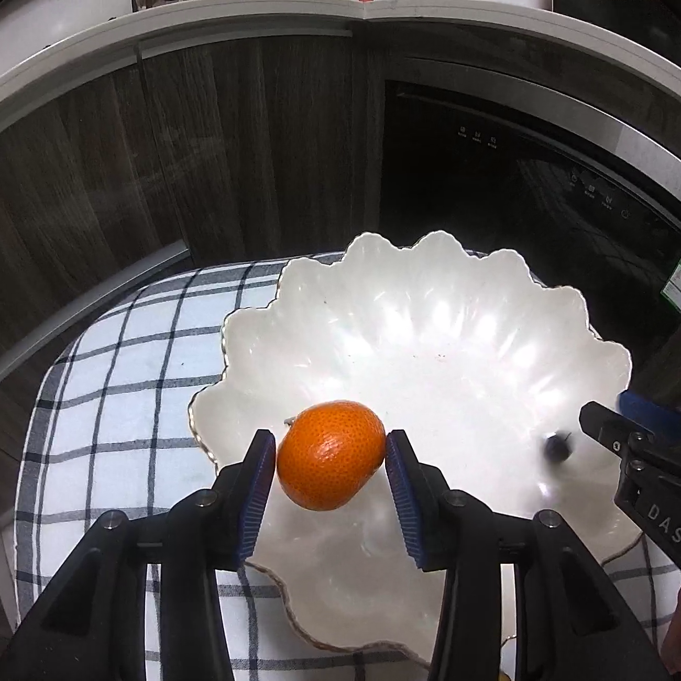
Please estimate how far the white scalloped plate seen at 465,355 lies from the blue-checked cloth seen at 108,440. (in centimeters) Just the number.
29.6
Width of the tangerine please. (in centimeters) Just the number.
4.4
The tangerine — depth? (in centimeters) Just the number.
10.5
